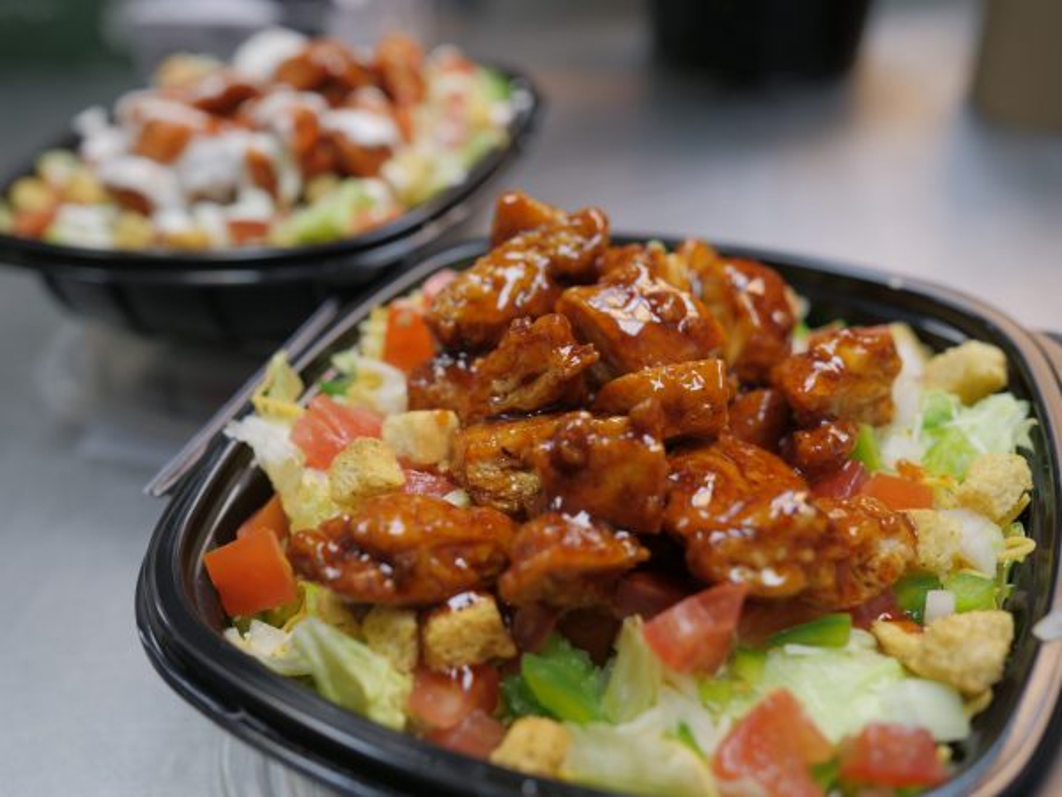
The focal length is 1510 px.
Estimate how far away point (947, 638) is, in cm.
28.8
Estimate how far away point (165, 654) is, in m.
0.292
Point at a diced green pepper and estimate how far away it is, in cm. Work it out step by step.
Location: (563, 680)
Edges: (538, 654), (599, 719)
Size in pixels = √((599 - 538)² + (719 - 654)²) = 89 px
Physical size ≈ 1.7 cm
Distance = focal length · physical size / size in pixels = 1510 · 1.7 / 89 = 28.8 cm
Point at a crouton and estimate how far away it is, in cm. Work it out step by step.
Location: (954, 649)
Edges: (882, 647), (1009, 649)
Size in pixels = √((1009 - 882)² + (649 - 647)²) = 127 px
Physical size ≈ 2.4 cm
Distance = focal length · physical size / size in pixels = 1510 · 2.4 / 127 = 28.5 cm
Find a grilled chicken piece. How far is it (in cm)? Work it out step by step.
Location: (406, 549)
Edges: (289, 557), (510, 542)
Size in pixels = √((510 - 289)² + (557 - 542)²) = 222 px
Physical size ≈ 4.4 cm
Distance = focal length · physical size / size in pixels = 1510 · 4.4 / 222 = 29.9 cm
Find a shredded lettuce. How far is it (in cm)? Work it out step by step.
Location: (353, 673)
Edges: (296, 627), (404, 714)
Size in pixels = √((404 - 296)² + (714 - 627)²) = 139 px
Physical size ≈ 2.7 cm
Distance = focal length · physical size / size in pixels = 1510 · 2.7 / 139 = 29.3 cm
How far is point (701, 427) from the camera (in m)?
0.315
